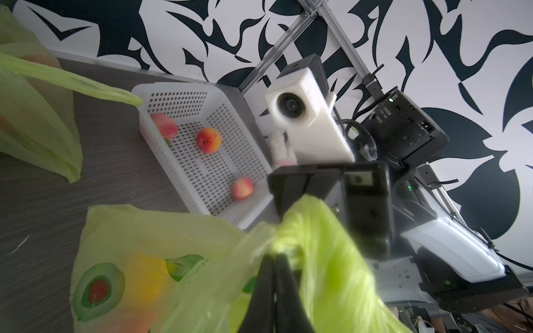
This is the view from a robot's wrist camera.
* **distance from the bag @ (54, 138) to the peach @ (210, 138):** 28 centimeters
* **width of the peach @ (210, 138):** 7 centimeters
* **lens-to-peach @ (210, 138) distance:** 51 centimeters
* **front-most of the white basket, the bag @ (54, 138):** the bag
